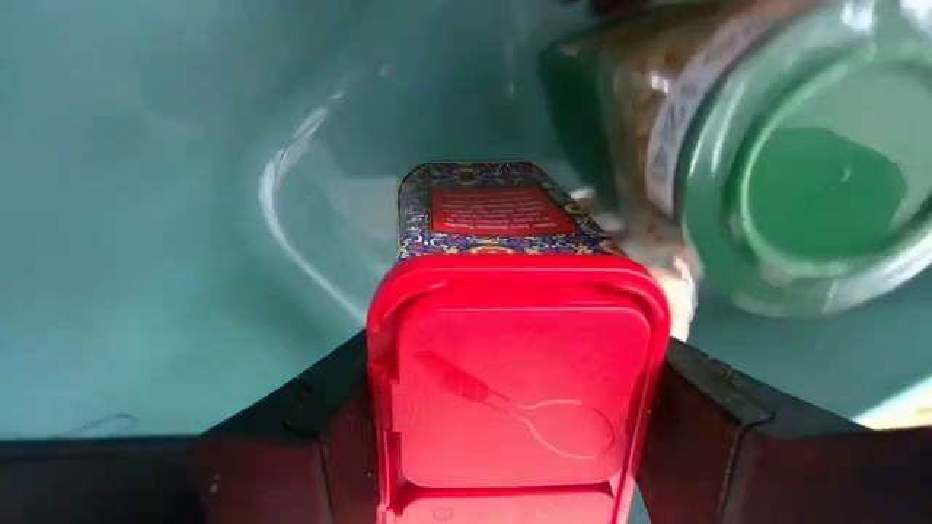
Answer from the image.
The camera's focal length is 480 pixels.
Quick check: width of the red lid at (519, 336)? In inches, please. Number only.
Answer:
1.7
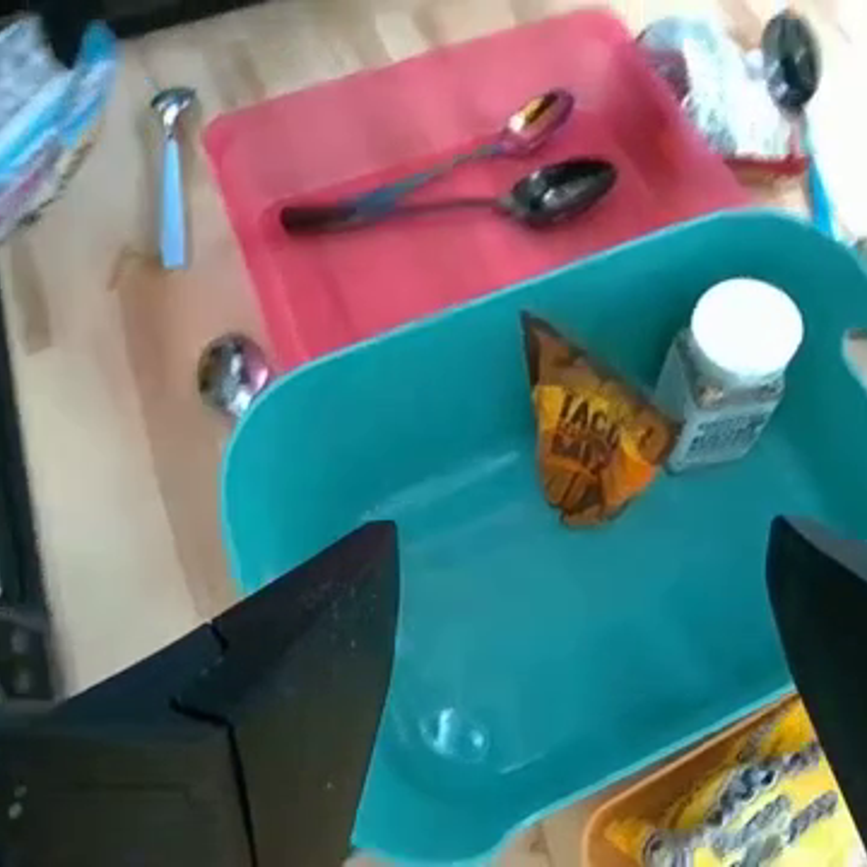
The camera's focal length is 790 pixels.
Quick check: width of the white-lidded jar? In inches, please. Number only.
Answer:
2.1
